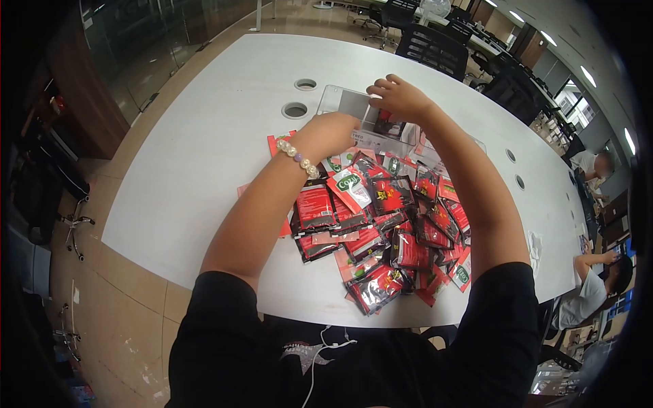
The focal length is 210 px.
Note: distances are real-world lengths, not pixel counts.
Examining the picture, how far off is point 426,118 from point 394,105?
71mm

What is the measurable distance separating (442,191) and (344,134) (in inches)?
10.36

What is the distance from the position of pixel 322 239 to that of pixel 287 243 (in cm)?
5.7

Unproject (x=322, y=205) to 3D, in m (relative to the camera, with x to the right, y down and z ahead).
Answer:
(-0.004, 0.003, 0.343)

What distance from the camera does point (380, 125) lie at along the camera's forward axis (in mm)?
445

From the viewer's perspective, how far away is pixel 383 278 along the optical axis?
31.5cm

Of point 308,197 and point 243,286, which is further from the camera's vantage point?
point 308,197

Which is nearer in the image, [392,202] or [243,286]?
[243,286]

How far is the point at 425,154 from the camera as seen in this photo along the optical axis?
442 millimetres

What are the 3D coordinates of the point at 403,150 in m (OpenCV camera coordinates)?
(0.177, -0.120, 0.437)

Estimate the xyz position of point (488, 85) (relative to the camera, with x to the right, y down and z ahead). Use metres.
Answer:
(1.233, -0.888, 1.009)

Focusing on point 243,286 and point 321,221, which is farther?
point 321,221

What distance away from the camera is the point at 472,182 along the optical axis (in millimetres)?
227

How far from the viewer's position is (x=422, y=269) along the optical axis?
327 mm

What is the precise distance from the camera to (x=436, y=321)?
304 mm

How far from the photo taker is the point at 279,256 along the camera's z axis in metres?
0.323

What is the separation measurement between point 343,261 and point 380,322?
0.410ft

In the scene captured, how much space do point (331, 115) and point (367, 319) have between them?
1.051ft

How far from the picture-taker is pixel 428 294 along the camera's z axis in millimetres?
320

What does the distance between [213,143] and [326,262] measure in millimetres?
354

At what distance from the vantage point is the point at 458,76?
0.813m
